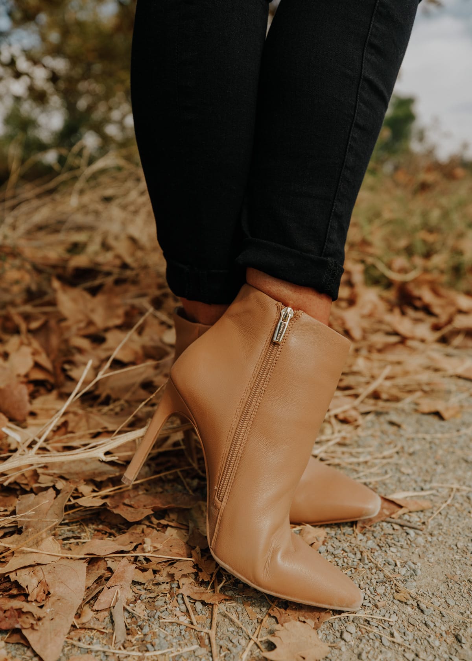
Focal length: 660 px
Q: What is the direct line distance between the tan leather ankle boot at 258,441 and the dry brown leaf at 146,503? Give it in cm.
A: Roughly 12.0cm.
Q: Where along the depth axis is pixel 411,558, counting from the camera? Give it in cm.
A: Roughly 49.0cm.
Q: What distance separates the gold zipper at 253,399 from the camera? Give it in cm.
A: Roughly 46.3cm.
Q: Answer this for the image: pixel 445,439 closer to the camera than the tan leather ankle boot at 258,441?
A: Nope.
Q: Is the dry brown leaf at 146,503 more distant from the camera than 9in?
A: Yep.
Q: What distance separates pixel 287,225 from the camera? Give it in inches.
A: Roughly 17.6in.
